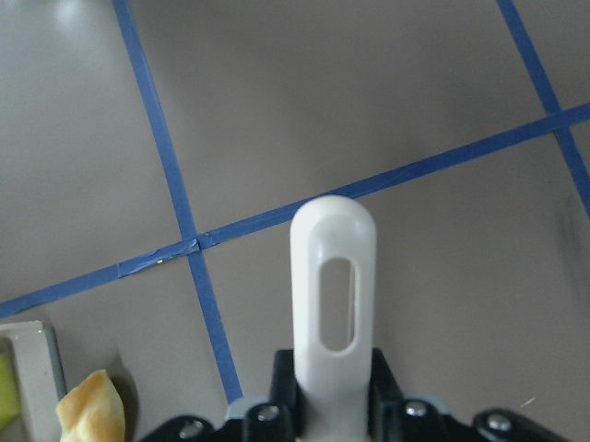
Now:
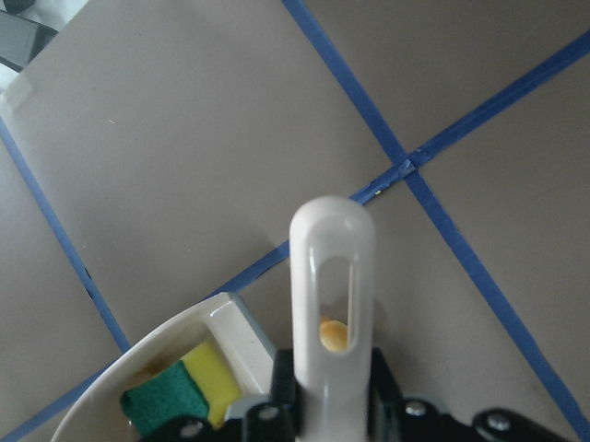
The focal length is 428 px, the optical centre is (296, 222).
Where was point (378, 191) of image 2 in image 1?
[160, 261]
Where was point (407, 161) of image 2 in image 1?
[195, 241]
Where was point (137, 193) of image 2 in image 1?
out of view
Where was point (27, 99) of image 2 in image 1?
out of view
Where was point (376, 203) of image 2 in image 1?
[156, 270]
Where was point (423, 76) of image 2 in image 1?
[230, 171]
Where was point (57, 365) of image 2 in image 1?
out of view
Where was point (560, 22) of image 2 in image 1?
[346, 165]
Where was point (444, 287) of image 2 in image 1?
[192, 368]
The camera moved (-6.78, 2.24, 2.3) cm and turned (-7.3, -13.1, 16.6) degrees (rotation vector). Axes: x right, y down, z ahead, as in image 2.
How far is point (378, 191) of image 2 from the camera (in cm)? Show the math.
In image 1: (160, 261)
Lens distortion: small
Without the rotation = (160, 261) rotated by (7.3, 13.1, -16.6) degrees = (270, 228)
Shift in x = 270 - 378 = -108 px
Pixels from centre = 270 - 296 = -26 px
Depth = (focal length × move right - pixels from centre × move ahead) / shift = (428 × (-6.78) - (-26) × 2.3) / (-108) = (-2901.84 - (-59.8)) / (-108) = -2842.04 / (-108) = 26.3 cm
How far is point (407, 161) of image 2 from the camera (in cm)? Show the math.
In image 1: (195, 241)
Lens distortion: small
Without the rotation = (195, 241) rotated by (7.3, 13.1, -16.6) degrees = (295, 201)
Shift in x = 295 - 407 = -112 px
Pixels from centre = 295 - 296 = -1 px
Depth = (focal length × move right - pixels from centre × move ahead) / shift = (428 × (-6.78) - (-1) × 2.3) / (-112) = (-2901.84 - (-2.3)) / (-112) = -2899.54 / (-112) = 25.9 cm
